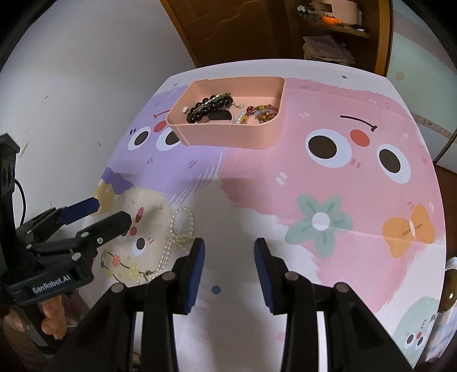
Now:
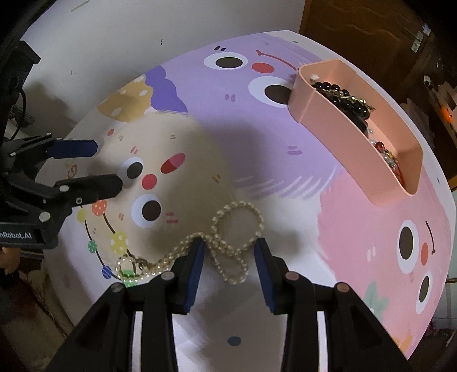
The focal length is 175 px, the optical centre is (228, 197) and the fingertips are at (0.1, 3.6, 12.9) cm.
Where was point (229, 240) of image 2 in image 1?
[181, 232]
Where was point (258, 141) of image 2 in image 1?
[172, 174]
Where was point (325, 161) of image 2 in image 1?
[214, 153]
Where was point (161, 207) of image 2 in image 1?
[144, 238]
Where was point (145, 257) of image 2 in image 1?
[149, 269]
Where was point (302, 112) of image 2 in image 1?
[184, 140]
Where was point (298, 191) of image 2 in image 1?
[202, 182]
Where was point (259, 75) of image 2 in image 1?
[159, 133]
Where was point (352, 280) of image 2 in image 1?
[275, 205]
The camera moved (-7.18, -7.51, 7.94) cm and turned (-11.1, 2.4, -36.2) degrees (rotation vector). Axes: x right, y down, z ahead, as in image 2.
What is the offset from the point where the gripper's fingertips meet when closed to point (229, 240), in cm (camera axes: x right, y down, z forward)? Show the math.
In image 1: (181, 232)
Lens distortion: small
Corrected for the turn = (181, 232) rotated by (11.1, -2.4, 36.2) degrees = (172, 163)
Parallax in y = 163 − 240 = -77 px
Pixels from centre = 163 − 197 = -34 px
Depth = (focal length × move down − pixels from centre × move ahead) ÷ parallax = (175 × (-7.51) − (-34) × 7.94) ÷ (-77) = (-1314.25 − (-269.96)) ÷ (-77) = -1044.29 ÷ (-77) = 13.6 cm
Right of the camera = (x − centre x) × depth ÷ focal length = (229 − 228) × 13.6 ÷ 175 = 0.1 cm
Down from the camera = (y − centre y) × depth ÷ focal length = (240 − 197) × 13.6 ÷ 175 = 3.3 cm
Offset = (right, down, depth) − fingertips = (0.1, 3.3, 13.6) − (0.1, 3.6, 12.9) = (0.0, -0.3, 0.7) cm
Between the fingers? maybe
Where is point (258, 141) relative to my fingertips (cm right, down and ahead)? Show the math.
In image 1: (172, 174)
Lens distortion: too large to triangulate
Depth ≈ 15.7 cm
Right of the camera ≈ 2.8 cm
Down from the camera ≈ -5.2 cm
Offset = (right, down, depth) − fingertips = (2.8, -5.2, 15.7) − (0.1, 3.6, 12.9) = (2.7, -8.8, 2.8) cm
Between the fingers? no
